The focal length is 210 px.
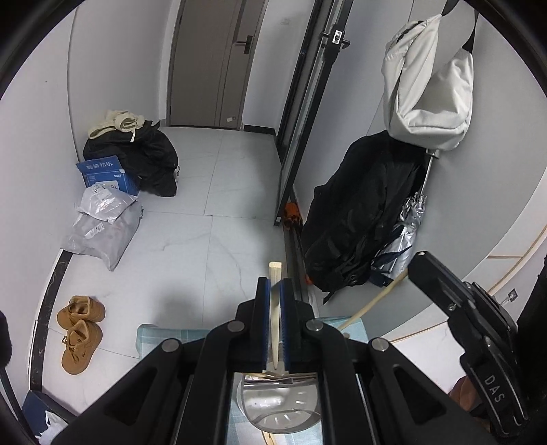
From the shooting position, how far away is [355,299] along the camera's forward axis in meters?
0.626

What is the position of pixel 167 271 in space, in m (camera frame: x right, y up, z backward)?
(-0.467, -0.166, -0.837)

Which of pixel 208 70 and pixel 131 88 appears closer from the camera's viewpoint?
pixel 131 88

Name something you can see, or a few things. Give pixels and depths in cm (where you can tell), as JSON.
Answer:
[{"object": "folded umbrella", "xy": [407, 219], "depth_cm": 37.7}, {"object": "pale tiled floor", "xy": [212, 192], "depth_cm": 127.8}, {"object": "black coat", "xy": [359, 219], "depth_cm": 40.0}, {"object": "white bag", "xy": [427, 79]}, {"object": "blue box", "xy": [104, 175], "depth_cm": 81.0}]

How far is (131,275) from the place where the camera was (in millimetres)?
770

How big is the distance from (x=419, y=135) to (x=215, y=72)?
2140mm

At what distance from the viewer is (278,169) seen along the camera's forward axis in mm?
1644

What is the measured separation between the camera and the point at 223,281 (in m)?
0.875

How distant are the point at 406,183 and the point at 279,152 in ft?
5.520

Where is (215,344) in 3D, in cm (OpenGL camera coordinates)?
(-2.1, -4.0, -6.7)

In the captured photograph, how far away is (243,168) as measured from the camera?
1.551m

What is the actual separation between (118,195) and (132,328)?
0.655 m

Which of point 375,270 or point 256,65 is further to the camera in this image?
point 256,65

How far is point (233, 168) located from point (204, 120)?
997 mm

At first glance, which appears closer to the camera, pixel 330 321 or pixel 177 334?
pixel 177 334

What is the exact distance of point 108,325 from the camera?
0.585 m

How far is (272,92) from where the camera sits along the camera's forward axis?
1841 millimetres

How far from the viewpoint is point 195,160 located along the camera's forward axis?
4.950 ft
